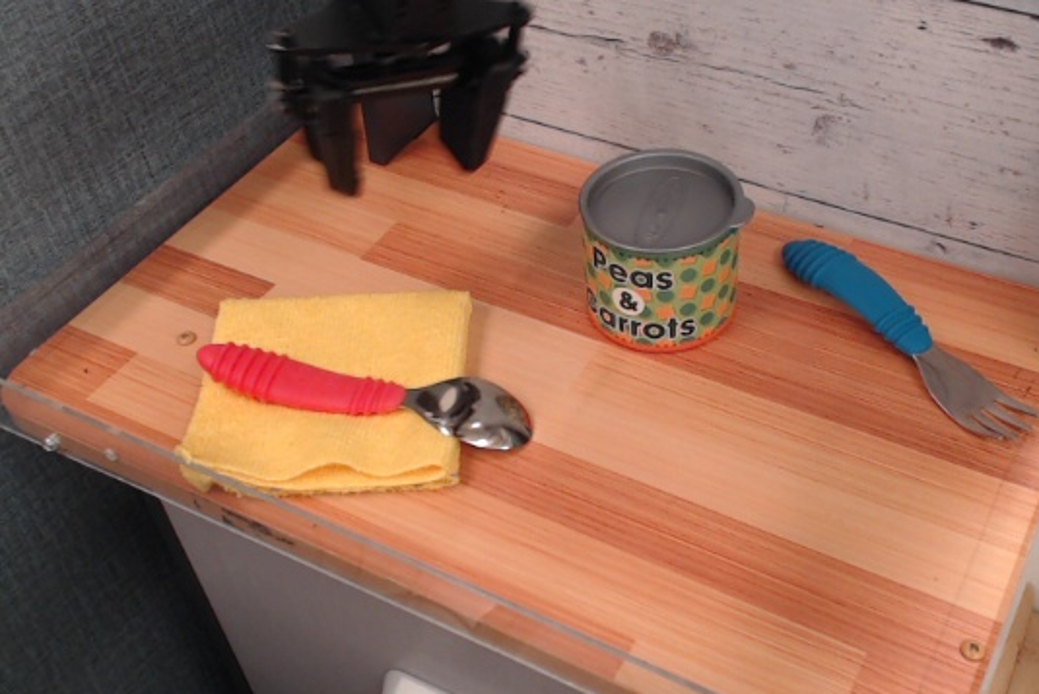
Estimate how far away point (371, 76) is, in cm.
43.8
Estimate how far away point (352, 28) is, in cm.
42.5
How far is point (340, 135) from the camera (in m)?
0.435
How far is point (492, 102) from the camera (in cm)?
46.4
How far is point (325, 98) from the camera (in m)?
0.421
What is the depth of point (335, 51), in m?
0.415
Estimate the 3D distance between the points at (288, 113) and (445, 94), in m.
0.075
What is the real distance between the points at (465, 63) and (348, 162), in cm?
5.9
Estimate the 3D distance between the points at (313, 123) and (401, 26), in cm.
4.8
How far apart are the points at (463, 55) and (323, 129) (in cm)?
6.5
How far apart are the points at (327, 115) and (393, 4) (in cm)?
4.7
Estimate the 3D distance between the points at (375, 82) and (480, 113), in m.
0.045
